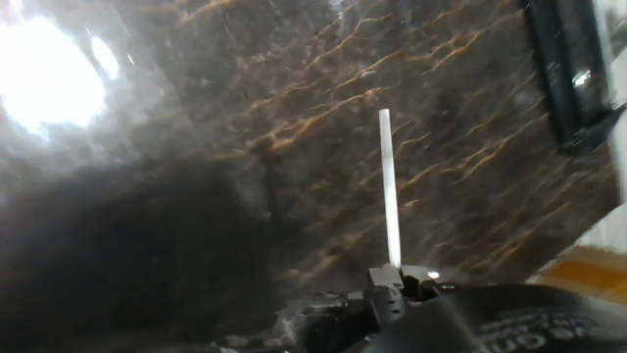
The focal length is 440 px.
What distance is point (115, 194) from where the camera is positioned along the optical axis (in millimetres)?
381

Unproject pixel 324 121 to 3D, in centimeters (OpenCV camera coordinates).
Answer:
(0.5, -6.7, 51.0)

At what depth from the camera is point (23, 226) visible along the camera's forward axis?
34.3cm

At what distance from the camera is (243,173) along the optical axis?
45.2 cm

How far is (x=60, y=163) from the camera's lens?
354mm

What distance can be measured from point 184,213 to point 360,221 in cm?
22.6

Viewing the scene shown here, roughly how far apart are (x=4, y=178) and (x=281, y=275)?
27.3 cm

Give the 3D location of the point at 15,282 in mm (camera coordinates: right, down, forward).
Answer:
(-235, 80, 343)

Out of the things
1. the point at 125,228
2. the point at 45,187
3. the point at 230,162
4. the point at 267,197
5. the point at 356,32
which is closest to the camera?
the point at 45,187

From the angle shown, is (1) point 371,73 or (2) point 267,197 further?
(1) point 371,73

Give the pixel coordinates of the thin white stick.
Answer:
(389, 186)

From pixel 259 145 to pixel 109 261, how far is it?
176 millimetres

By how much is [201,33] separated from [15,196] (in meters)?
0.20

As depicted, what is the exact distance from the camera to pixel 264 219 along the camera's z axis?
472 mm

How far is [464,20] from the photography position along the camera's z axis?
2.000 ft

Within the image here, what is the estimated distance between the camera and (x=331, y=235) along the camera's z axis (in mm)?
531

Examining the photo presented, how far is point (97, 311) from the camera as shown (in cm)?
38.1

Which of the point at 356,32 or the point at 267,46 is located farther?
the point at 356,32
